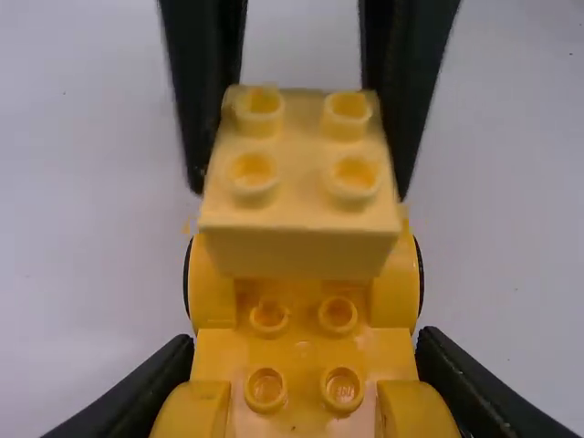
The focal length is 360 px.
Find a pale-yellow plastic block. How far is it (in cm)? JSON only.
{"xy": [301, 198], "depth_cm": 5.9}
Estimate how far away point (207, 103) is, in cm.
6.3
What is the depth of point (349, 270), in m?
0.067
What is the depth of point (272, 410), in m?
0.072
